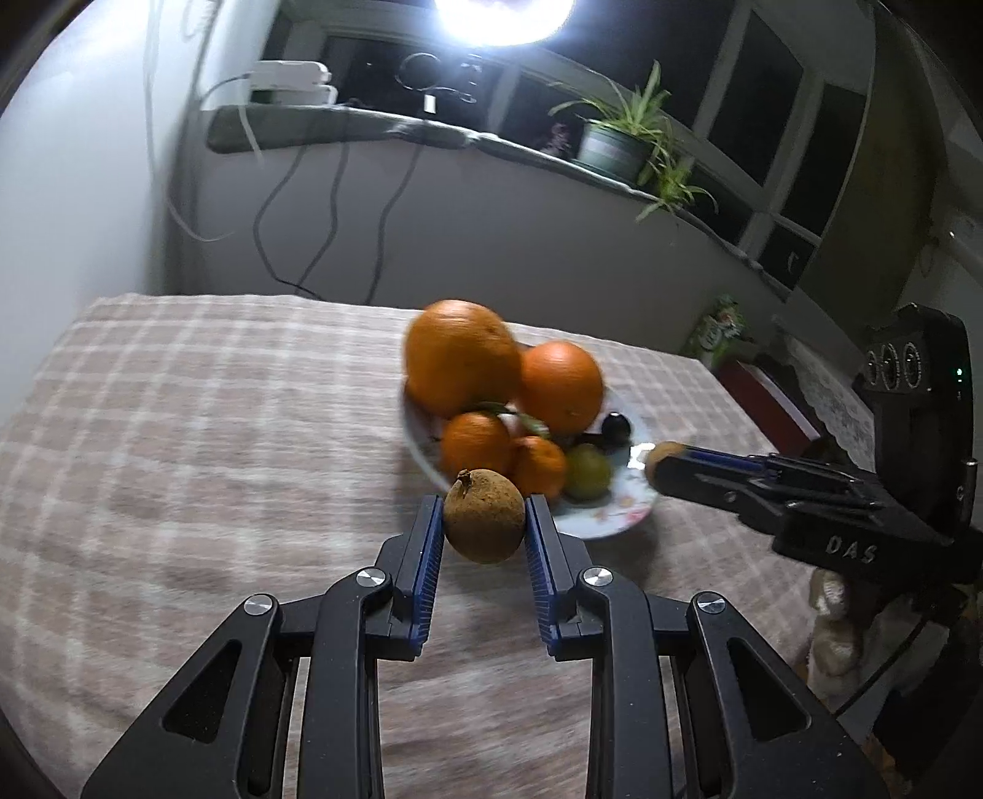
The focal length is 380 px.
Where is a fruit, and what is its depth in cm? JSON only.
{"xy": [462, 356], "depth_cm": 19.2}
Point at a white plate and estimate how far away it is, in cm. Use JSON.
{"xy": [626, 506], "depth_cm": 20.6}
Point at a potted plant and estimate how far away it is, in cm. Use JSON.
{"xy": [619, 142], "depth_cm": 56.2}
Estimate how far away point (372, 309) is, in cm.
34.3
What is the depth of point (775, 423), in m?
0.71
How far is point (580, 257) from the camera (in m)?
0.67
